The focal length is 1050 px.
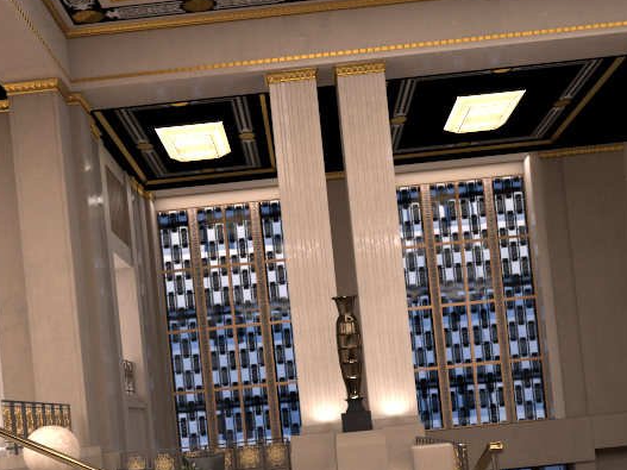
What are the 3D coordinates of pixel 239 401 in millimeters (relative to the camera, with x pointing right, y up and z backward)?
(-1605, -3598, -22549)

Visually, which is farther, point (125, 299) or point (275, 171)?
point (275, 171)

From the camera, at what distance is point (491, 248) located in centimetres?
2311

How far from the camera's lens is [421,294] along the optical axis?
23.0 metres

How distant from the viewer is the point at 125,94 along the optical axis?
53.7 feet

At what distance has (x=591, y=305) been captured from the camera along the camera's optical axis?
2224 cm

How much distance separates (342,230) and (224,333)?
339cm

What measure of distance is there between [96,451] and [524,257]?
38.1ft

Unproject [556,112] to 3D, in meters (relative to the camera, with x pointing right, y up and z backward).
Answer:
(4.57, 2.26, -20.53)

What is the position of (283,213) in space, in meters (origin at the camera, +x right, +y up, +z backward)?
(-0.44, 0.30, -15.77)

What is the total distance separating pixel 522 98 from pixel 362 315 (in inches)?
240

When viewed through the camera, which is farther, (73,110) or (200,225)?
(200,225)

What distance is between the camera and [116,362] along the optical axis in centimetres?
1721

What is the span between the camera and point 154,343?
70.8 ft

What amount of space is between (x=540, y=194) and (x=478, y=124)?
3.44 m

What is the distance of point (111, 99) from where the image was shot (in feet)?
54.2

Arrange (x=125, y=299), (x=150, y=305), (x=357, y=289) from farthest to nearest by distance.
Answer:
(x=150, y=305)
(x=125, y=299)
(x=357, y=289)

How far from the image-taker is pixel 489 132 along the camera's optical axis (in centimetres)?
2160

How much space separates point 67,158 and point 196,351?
8149 millimetres

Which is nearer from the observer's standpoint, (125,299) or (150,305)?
(125,299)

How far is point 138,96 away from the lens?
16547 millimetres

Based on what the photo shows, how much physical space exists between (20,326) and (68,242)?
1.60 meters

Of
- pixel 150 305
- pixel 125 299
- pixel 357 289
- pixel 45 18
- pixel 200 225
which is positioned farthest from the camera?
pixel 200 225
